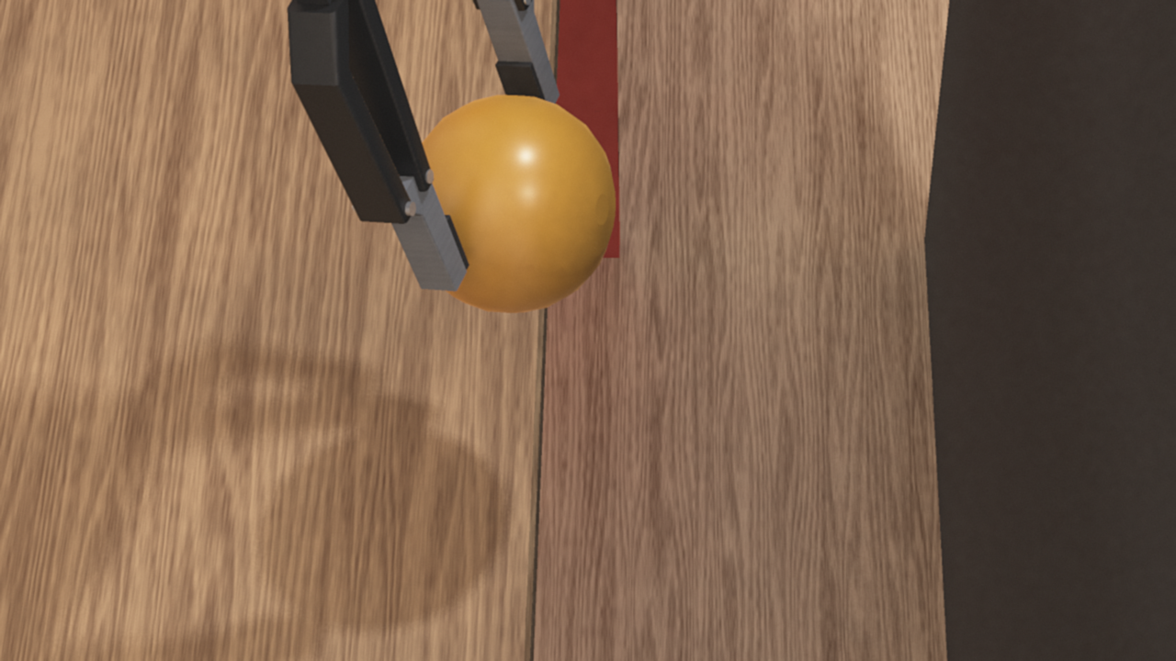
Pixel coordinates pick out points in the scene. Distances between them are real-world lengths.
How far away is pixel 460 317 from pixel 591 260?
0.178 metres

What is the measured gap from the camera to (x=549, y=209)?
1.040 m

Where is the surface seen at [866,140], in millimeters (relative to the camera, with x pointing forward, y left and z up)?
(2378, -209, 142)

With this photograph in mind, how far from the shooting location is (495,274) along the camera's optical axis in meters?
1.046

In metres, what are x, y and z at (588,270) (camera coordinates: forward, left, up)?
(1.065, 0.000, 0.020)

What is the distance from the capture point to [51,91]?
1.308 m

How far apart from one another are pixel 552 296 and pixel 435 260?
0.167 ft

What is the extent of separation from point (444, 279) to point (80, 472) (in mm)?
221

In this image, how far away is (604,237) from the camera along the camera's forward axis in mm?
1066

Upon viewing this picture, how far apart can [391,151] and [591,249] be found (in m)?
0.089

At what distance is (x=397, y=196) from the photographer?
99.3cm

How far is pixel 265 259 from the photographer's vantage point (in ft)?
4.104

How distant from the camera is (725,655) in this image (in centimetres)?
210.1

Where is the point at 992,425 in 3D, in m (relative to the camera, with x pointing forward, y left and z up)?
(1.808, -0.230, -0.054)

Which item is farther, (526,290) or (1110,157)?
(1110,157)

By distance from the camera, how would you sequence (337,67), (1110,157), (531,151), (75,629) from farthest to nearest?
1. (1110,157)
2. (75,629)
3. (531,151)
4. (337,67)

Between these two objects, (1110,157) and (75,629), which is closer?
(75,629)

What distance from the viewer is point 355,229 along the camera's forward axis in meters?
1.260

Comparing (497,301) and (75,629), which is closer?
(497,301)

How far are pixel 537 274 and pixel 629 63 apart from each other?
139.7 centimetres

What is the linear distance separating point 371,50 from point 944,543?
3.981ft

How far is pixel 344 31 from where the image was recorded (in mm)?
955

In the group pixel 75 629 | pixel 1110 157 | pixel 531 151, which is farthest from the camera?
pixel 1110 157
